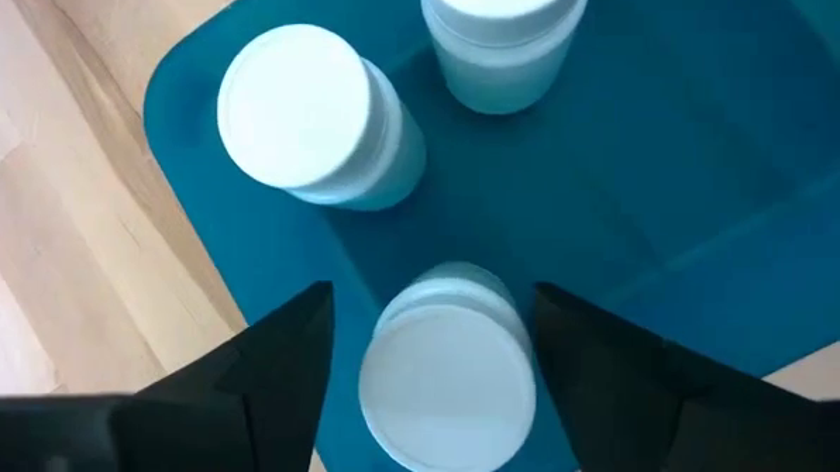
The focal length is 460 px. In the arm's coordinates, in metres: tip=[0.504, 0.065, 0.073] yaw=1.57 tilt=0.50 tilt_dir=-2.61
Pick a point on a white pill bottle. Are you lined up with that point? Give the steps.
White pill bottle: at (448, 379)
Spot straight below the gripper: (435, 302)
Error right in the picture: about 0.007 m
Error up in the picture: about -0.013 m
Picture right, in the arm's axes = (cos(yaw), sin(yaw)) = (cos(1.57), sin(1.57)) = (0.001, 1.000)
Picture up, in the arm's axes = (-sin(yaw), cos(yaw)) = (-1.000, 0.001)
Move = error right * picture right + error up * picture up = 0.007 * (0.001, 1.000) + (-0.013) * (-1.000, 0.001) = (0.013, 0.007) m
Target = tip + move = (0.504, 0.065) + (0.013, 0.007) = (0.517, 0.072) m
Length of the move = sqrt(0.013^2 + 0.007^2) = 0.015 m
Lined up (within 0.02 m)? 0.015 < 0.02, so yes
